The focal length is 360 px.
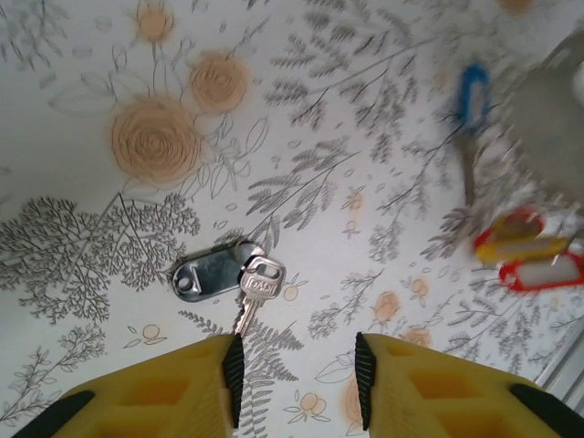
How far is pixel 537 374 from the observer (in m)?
0.28

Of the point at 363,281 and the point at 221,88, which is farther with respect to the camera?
the point at 363,281

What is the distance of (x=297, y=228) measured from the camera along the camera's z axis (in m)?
0.20

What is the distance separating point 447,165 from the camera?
0.762ft

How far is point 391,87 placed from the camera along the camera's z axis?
0.21m

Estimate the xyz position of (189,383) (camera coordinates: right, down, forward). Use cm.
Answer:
(-2.1, 3.3, 7.0)

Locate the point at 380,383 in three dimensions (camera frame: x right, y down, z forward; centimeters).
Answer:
(1.8, 3.4, 7.3)

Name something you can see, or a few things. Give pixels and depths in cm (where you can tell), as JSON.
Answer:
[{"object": "blue-headed key", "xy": [472, 91], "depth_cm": 23.6}, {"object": "silver key", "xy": [257, 282], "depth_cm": 18.7}, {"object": "yellow tag", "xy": [525, 245]}, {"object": "dark metal-faced tag", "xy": [208, 270], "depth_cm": 17.7}]

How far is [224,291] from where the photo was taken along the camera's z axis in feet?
0.59

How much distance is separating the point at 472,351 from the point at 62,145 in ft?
0.92

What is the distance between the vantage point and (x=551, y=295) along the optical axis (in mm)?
281

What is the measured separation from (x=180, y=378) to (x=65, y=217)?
0.12m

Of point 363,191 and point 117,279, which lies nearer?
point 117,279

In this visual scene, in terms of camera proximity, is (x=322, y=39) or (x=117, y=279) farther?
(x=322, y=39)

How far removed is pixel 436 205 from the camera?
23.1cm

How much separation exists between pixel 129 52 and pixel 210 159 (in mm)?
59

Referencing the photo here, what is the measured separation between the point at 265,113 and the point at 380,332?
5.83 inches

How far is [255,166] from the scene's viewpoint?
18.5 centimetres
